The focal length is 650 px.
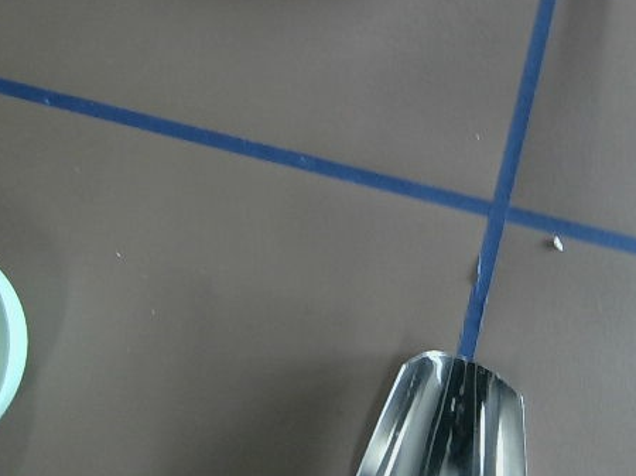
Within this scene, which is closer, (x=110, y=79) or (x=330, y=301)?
(x=330, y=301)

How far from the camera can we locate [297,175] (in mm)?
400

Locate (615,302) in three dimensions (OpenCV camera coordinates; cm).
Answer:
(17.6, 3.8, 37.7)

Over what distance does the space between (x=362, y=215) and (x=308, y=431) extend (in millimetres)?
130

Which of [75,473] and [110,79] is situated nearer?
[75,473]

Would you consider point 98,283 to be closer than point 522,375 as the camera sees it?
No

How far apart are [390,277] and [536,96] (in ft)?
0.475

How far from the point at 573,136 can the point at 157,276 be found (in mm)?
266

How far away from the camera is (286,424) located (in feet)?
1.251

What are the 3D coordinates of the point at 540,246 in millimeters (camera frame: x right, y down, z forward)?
(133, 5, 385)

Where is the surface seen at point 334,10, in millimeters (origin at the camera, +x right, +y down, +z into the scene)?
(10, -145, 413)

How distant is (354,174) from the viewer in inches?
15.68

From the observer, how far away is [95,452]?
387mm

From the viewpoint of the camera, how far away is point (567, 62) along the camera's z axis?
0.399 metres

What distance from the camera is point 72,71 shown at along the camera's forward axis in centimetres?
41.8

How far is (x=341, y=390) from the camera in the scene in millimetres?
382

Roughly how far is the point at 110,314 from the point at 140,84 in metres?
0.143

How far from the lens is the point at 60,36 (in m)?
0.422

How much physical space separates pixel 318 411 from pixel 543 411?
0.427 ft

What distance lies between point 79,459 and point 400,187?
9.68 inches

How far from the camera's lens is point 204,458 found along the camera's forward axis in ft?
1.253
